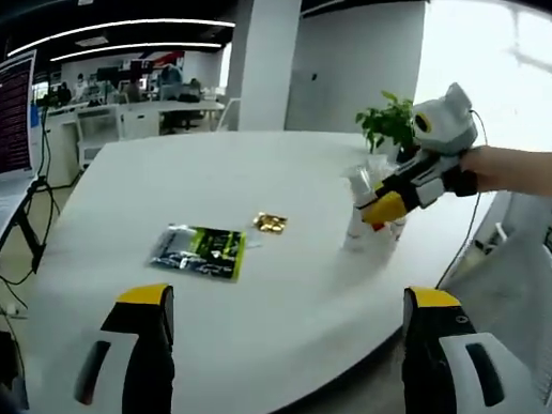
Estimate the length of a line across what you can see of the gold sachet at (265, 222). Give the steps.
True size ≈ 6.8 cm
Edge pixels: (253, 220), (285, 226)
Apparent size = sqrt((285 - 253)^2 + (226 - 220)^2) = 33 px
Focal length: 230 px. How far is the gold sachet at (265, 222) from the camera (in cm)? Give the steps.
Distance from the camera = focal length * true size / apparent size = 230 * 6.8 / 33 = 47.4 cm
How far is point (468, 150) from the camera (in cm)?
20.5
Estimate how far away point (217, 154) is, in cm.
83.6
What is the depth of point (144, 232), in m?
0.370
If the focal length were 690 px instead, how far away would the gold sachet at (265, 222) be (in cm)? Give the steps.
Distance from the camera = focal length * true size / apparent size = 690 * 6.8 / 33 = 142.2 cm
